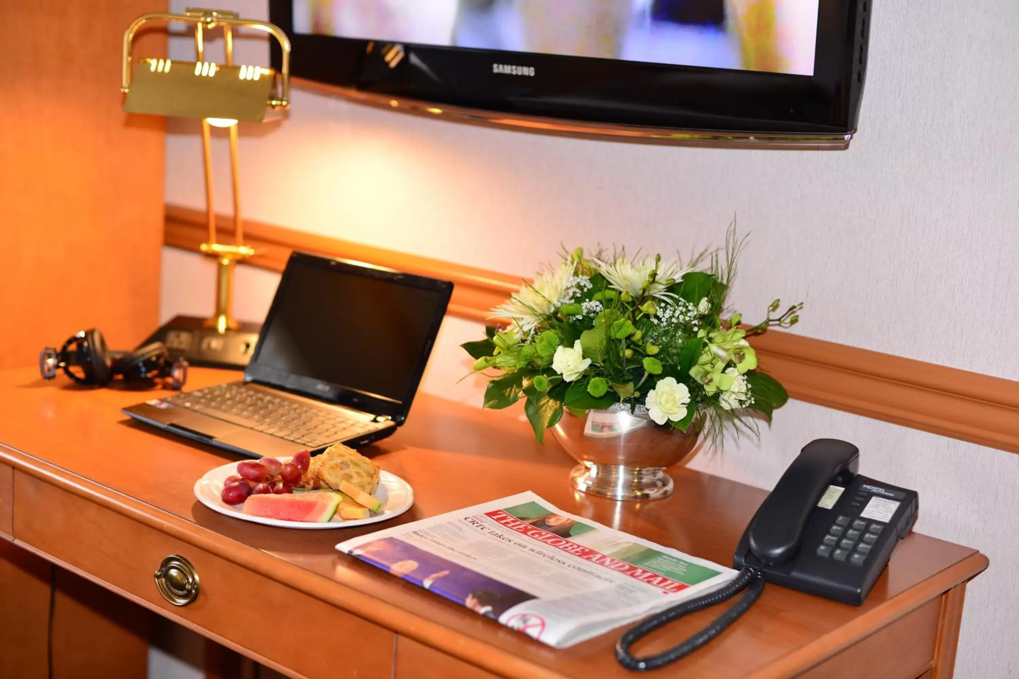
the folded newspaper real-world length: 0.32 m
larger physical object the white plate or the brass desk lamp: the brass desk lamp
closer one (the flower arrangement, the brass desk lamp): the flower arrangement
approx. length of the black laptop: 0.31 m
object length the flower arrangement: 0.30 m
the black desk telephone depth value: 1.38 m
